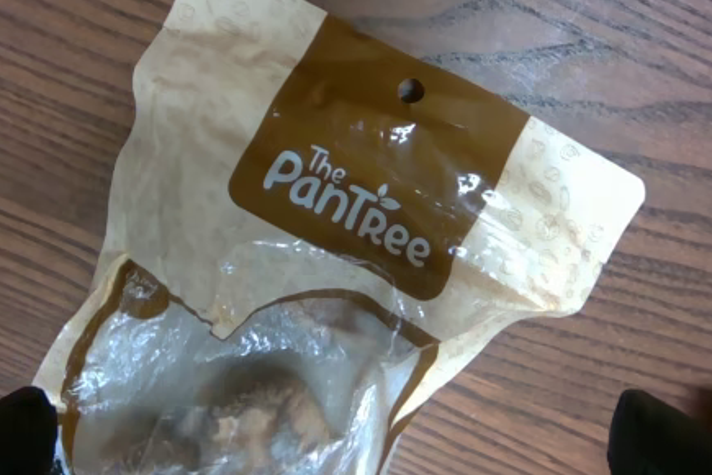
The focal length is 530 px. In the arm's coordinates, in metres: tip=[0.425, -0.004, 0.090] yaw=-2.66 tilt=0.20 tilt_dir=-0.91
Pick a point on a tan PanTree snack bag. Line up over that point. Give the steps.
Tan PanTree snack bag: pixel (359, 215)
Spot straight below the gripper: (330, 286)
Gap right in the image: about 0.008 m
Gap up in the image: about 0.022 m
Image right, in the arm's axes = (cos(yaw), sin(yaw)) = (cos(-2.66), sin(-2.66)) = (-0.886, -0.463)
Image up, in the arm's axes = (-sin(yaw), cos(yaw)) = (0.463, -0.886)
Move = gap right * image right + gap up * image up = 0.008 * (-0.886, -0.463) + 0.022 * (0.463, -0.886) = (0.003, -0.023) m
Target = tip + move = (0.425, -0.004) + (0.003, -0.023) = (0.428, -0.027) m
Distance to move = sqrt(0.003^2 + (-0.023)^2) = 0.023 m
Lined up before moving (within 0.02 m)? 0.023 >= 0.02, so no
